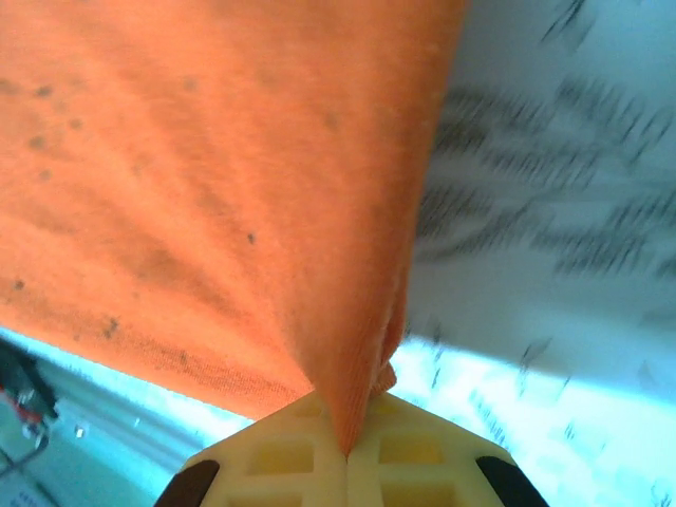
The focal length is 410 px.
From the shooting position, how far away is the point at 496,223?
0.08m

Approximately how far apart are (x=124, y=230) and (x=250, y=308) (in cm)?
4.4

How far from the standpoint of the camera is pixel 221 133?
91 millimetres

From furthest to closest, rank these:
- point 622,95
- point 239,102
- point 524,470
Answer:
point 524,470, point 239,102, point 622,95

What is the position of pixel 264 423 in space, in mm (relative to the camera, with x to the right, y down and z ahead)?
(-14, 31, 75)

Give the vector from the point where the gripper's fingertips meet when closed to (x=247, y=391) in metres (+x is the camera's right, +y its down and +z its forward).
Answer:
(-0.029, 0.006, 0.029)

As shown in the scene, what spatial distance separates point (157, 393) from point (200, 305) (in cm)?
12.8

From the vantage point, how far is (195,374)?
0.419 ft

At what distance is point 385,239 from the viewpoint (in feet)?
0.28

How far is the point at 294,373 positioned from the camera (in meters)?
0.11

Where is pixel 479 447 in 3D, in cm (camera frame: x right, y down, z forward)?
(2.2, 3.1, 6.5)

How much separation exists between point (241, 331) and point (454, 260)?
0.06m

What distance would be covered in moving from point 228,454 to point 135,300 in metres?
0.08

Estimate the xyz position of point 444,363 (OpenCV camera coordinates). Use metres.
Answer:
(0.027, 0.029, 0.107)

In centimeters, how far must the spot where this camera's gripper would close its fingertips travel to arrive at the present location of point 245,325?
3.7

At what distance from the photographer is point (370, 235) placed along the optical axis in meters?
0.09

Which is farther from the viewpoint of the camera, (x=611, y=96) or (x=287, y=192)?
(x=287, y=192)

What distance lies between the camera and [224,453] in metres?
0.07

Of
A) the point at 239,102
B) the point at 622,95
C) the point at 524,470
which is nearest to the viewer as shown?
the point at 622,95

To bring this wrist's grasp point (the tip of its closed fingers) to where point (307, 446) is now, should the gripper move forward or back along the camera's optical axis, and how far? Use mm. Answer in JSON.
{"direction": "back", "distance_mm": 23}

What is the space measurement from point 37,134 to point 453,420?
14.2 cm

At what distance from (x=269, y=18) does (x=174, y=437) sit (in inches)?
9.38

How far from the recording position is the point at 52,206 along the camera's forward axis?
0.12 m

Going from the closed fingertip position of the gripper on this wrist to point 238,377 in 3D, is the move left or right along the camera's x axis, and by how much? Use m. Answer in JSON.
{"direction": "left", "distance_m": 0.032}

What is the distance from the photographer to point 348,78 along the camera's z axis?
0.07m

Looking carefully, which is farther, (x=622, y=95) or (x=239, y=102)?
(x=239, y=102)
